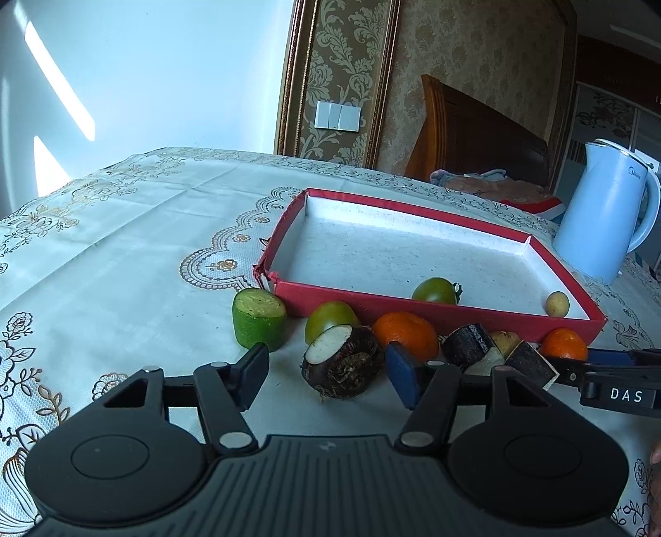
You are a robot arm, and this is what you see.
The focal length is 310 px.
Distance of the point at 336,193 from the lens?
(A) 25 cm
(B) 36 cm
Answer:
(B)
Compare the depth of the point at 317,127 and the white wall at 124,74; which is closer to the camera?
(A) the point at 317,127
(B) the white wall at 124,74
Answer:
(B)
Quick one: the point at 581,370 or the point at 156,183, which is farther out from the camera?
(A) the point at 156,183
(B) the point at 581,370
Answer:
(A)
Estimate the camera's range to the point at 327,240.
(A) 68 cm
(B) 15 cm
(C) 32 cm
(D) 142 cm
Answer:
(C)
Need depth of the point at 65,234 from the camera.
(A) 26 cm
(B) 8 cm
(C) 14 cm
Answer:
(A)
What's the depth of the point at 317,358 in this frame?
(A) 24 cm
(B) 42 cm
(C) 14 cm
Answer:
(C)
